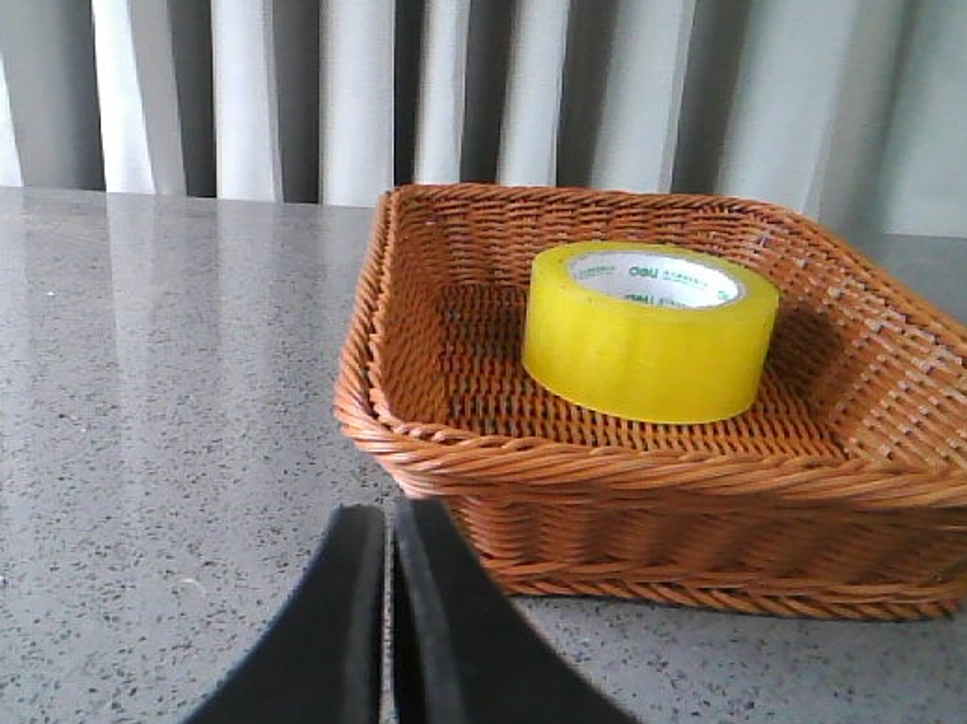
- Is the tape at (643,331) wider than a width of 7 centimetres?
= yes
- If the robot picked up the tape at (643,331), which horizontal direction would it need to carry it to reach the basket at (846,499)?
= right
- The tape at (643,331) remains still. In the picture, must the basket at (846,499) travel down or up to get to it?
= up
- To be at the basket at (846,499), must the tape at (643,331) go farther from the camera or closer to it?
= closer
